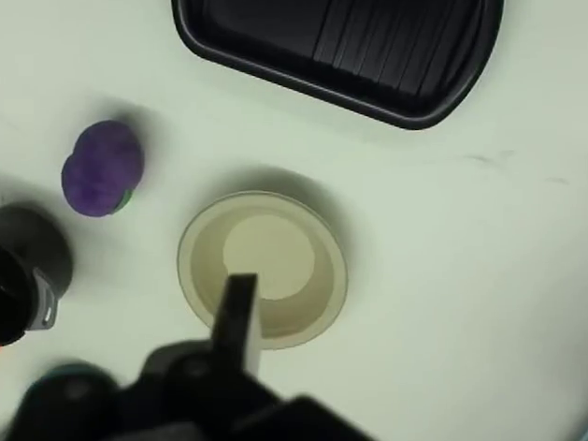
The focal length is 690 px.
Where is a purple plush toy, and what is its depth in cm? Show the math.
Position in the image: (103, 166)
Opposite edges: (80, 214), (127, 123)
Apparent size = sqrt((127 - 80)^2 + (214 - 123)^2) = 102 px
Physical size ≈ 8.8 cm
Depth = focal length * physical size / apparent size = 690 * 8.8 / 102 = 59.5 cm
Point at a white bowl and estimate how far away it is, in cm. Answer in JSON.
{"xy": [277, 248], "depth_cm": 64.4}
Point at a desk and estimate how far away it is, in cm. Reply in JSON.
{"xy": [527, 248], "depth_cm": 61.2}
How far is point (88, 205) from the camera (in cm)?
57.7
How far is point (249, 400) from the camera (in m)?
0.10
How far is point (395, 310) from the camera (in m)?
0.66
